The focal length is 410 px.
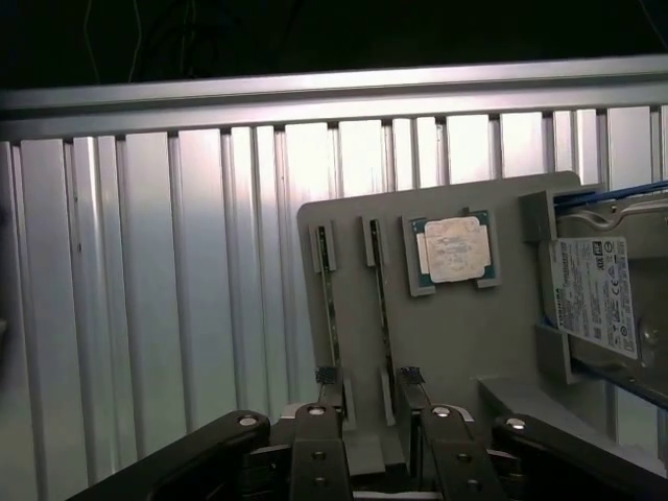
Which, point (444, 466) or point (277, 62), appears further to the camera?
point (277, 62)

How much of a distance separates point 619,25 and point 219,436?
58.15 inches

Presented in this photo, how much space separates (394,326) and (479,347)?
0.212 ft

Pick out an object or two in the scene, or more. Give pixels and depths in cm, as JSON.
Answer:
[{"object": "processor", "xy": [456, 251], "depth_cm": 28.4}, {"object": "ram", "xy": [383, 312], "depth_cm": 28.6}, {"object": "grey tray", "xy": [458, 344], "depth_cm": 29.9}, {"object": "ribbed metal worktop", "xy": [157, 293], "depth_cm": 30.7}, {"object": "hard drive", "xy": [594, 297], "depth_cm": 23.0}]

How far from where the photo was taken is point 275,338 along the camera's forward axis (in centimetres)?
30.7

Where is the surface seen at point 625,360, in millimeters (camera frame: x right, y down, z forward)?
(152, 54, 211)

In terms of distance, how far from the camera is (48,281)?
0.309m

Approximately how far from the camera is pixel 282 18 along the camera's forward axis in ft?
3.625

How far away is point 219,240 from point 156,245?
0.049 meters

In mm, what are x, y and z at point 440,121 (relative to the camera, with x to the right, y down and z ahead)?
(81, -100, 306)

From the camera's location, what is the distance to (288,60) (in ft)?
3.629

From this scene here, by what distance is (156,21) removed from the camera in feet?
3.770

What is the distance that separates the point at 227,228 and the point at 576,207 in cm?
23.5

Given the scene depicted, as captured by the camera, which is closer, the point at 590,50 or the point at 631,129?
the point at 631,129

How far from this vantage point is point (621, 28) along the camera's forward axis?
1.121 m

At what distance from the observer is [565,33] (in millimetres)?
1112

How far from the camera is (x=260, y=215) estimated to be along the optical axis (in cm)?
30.6
